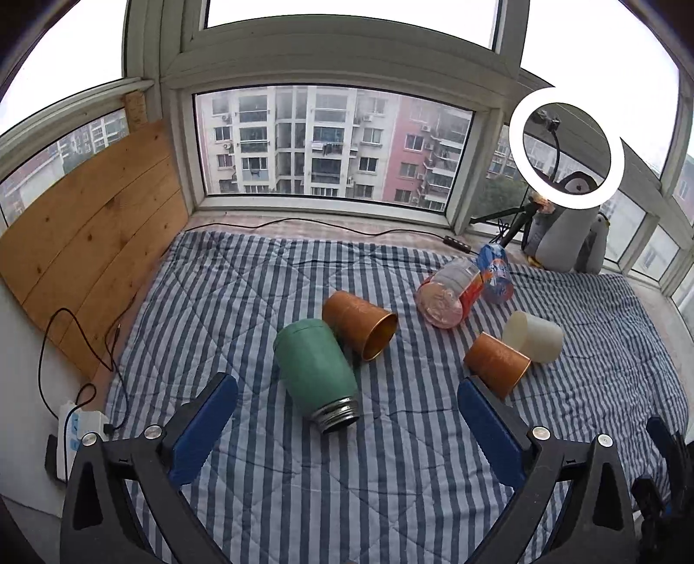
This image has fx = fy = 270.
Q1. From the camera, how far is the white cup seen at (532, 336)? Reply in plain English.
A1. Around 32.6 centimetres.

Q2. From the camera, how far is the striped blanket seen at (260, 295)? Reply in plain English.
A2. Around 41.0 centimetres.

Q3. From the camera, how far is the orange cup seen at (359, 323)? Reply in plain English.
A3. Around 32.2 centimetres.

Q4. From the camera, how far is the blue bottle seen at (495, 273)? Reply in plain English.
A4. Around 42.8 centimetres.

Q5. From the camera, how far is the green flask seen at (315, 375)? Reply in plain English.
A5. Around 26.4 centimetres.

Q6. From the camera, how far is the tripod seen at (515, 225)? Reply in plain English.
A6. Around 50.3 centimetres.

